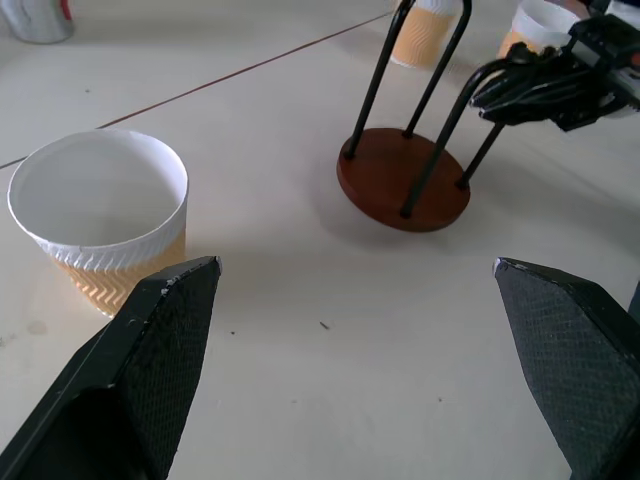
### distance from camera to the point at <417, 196> in cm? Format: JSON
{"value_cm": 28.1}

### Which would the camera see as farther away: the point at <56, 298> or the point at <421, 267>? Format: JSON
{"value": "point at <421, 267>"}

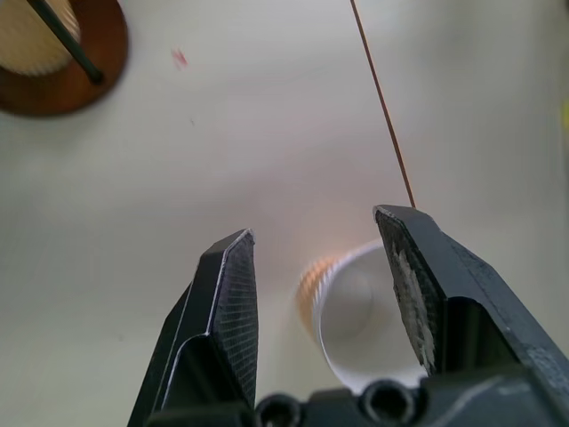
### distance from camera to the point at <500, 239> in cm? Format: JSON
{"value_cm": 27.8}

### Which would the camera see as farther away: the point at <20, 60> or the point at <434, 101>? Format: JSON
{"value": "point at <434, 101>"}

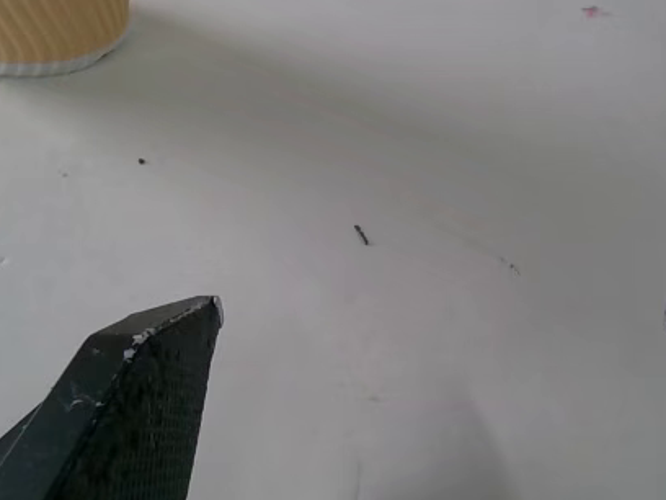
### distance from camera to the point at <279, 330> in cm? Format: JSON
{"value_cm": 13.3}

### Which would the camera see as farther away: the point at <425, 276> or the point at <482, 157>? Format: JSON
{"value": "point at <482, 157>"}

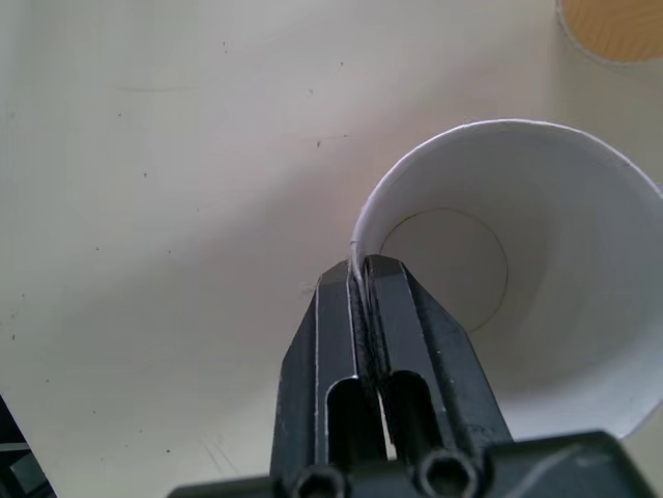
### distance from camera to the point at <497, 255> in cm? Format: JSON
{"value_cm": 13.8}

### Which would the camera see as farther away: the point at <278, 221> or the point at <563, 413>? Format: JSON
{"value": "point at <278, 221>"}

